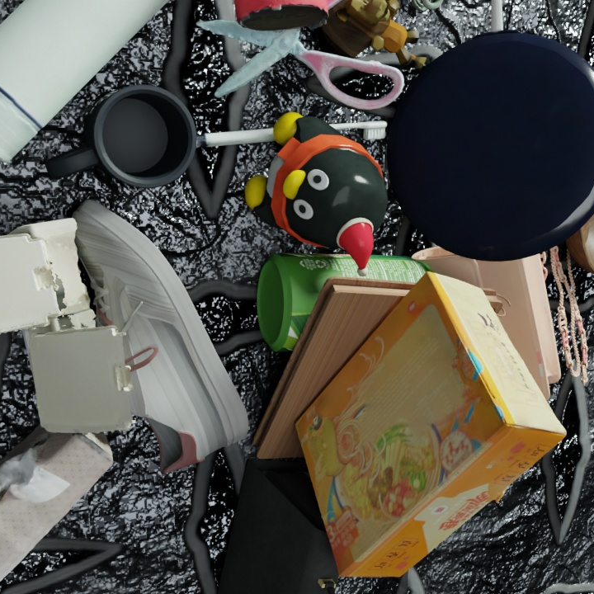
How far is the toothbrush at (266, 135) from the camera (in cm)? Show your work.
Edges: (196, 143), (384, 130)
Actual size across the line of sight ≈ 16.1 cm
Size in pixels = √((384 − 196)² + (143 − 130)²) = 188 px
Focal length ≈ 760 px
Depth = focal length × actual size / size in pixels = 760 × 16.1 / 188 = 65.1 cm
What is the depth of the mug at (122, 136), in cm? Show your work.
Edges: (46, 163), (191, 162)
Actual size across the line of sight ≈ 10.7 cm
Size in pixels = √((191 − 46)² + (163 − 162)²) = 145 px
Depth = focal length × actual size / size in pixels = 760 × 10.7 / 145 = 56.1 cm
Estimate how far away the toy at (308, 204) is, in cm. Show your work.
Edges: (247, 181), (372, 250)
Actual size across the line of sight ≈ 11.6 cm
Size in pixels = √((372 − 247)² + (250 − 181)²) = 143 px
Depth = focal length × actual size / size in pixels = 760 × 11.6 / 143 = 61.7 cm
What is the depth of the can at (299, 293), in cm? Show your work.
Edges: (267, 344), (419, 261)
Actual size across the line of sight ≈ 15.1 cm
Size in pixels = √((419 − 267)² + (344 − 261)²) = 173 px
Depth = focal length × actual size / size in pixels = 760 × 15.1 / 173 = 66.3 cm
